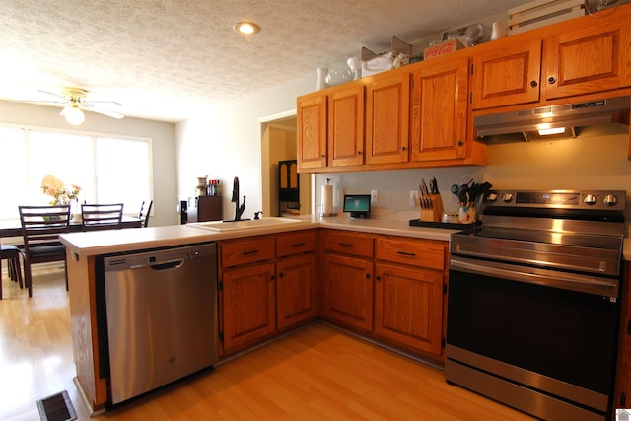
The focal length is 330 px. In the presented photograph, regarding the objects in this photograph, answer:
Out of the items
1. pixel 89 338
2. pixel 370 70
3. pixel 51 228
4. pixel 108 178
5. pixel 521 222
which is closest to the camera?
pixel 89 338

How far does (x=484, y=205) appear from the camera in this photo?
223cm

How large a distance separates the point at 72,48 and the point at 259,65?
1596mm

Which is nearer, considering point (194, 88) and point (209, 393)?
point (209, 393)

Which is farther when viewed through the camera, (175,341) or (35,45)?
(35,45)

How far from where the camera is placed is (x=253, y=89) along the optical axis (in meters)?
4.03

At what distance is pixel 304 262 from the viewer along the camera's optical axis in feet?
8.35

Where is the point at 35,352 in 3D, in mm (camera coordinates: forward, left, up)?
(2273, 1939, -982)

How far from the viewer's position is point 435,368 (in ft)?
6.80

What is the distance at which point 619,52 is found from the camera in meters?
1.59

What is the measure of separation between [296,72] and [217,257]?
7.46 feet

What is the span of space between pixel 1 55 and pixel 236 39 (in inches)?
86.9

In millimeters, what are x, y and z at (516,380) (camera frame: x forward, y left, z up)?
(1671, -1020, -862)

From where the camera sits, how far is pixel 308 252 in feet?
8.46

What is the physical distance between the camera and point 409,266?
2.10 metres

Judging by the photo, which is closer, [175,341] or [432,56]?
[175,341]

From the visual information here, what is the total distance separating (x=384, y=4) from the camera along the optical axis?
216 centimetres

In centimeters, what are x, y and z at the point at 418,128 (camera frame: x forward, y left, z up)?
(229, -72, 57)

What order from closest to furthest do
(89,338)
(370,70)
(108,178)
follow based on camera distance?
(89,338) < (370,70) < (108,178)

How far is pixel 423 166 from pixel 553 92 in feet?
2.68

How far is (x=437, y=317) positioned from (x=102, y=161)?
5.59 metres

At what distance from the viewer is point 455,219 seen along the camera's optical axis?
221 cm

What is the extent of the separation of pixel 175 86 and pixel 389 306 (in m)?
3.48
